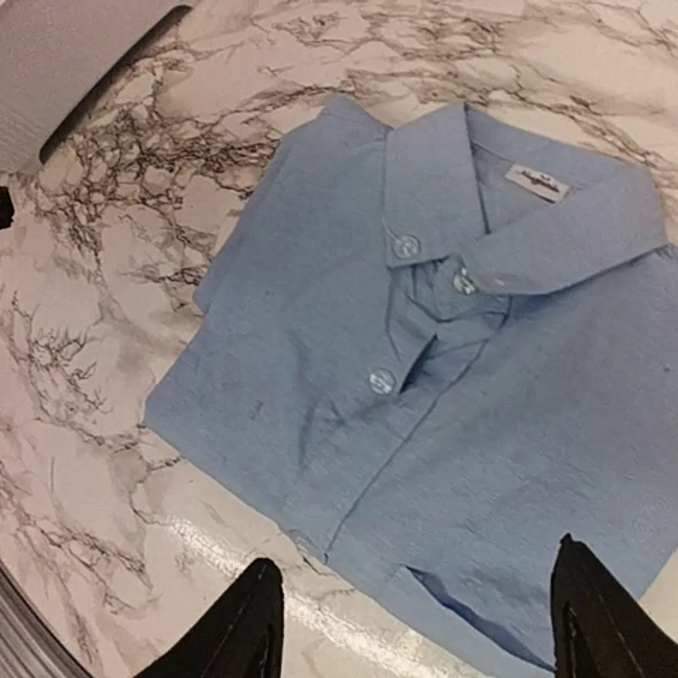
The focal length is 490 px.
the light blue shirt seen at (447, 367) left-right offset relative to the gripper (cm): 2 right
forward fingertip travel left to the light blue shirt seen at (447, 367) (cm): 13
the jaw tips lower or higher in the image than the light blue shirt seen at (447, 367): lower
